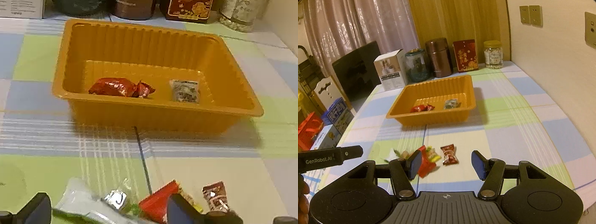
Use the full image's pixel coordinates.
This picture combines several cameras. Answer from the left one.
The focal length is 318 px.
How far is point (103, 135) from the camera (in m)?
0.409
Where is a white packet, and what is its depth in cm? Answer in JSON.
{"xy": [110, 219], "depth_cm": 29.3}
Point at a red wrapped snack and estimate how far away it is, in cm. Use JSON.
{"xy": [115, 88], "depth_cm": 43.5}
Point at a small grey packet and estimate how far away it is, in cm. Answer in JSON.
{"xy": [184, 90], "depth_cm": 46.4}
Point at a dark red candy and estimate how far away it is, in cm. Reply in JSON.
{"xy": [216, 197], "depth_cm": 33.6}
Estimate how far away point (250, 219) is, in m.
0.337
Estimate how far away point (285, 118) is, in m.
0.490
